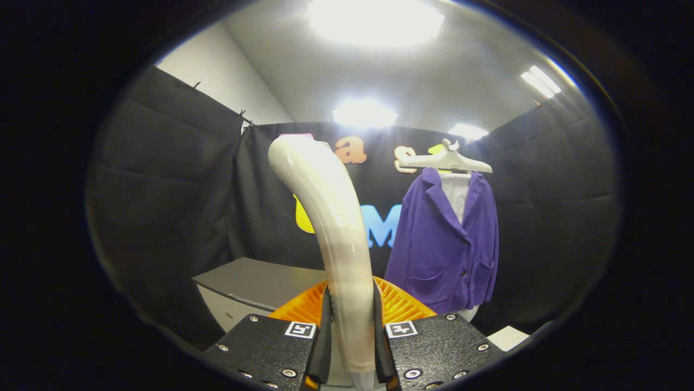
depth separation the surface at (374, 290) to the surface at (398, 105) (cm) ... 231.4
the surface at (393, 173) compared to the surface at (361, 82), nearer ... surface at (393, 173)
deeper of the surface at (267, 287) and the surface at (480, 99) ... surface at (480, 99)
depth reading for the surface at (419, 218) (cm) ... 47.3
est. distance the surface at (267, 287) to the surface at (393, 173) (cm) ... 99.4
